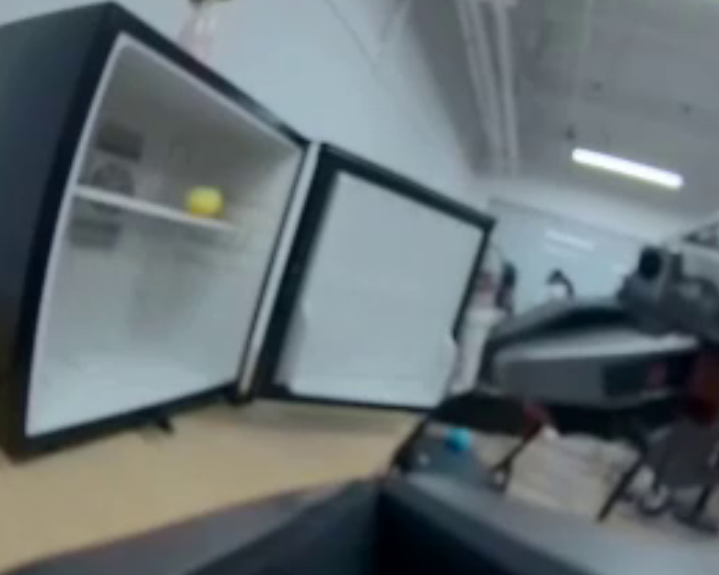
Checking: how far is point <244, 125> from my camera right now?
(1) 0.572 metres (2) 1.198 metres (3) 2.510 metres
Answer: (1)
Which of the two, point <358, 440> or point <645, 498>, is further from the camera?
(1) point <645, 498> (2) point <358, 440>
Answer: (1)
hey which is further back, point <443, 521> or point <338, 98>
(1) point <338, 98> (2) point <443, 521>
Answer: (1)
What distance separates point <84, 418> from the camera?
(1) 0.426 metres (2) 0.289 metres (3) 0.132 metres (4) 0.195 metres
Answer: (1)
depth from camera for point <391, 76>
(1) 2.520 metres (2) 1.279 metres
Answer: (1)
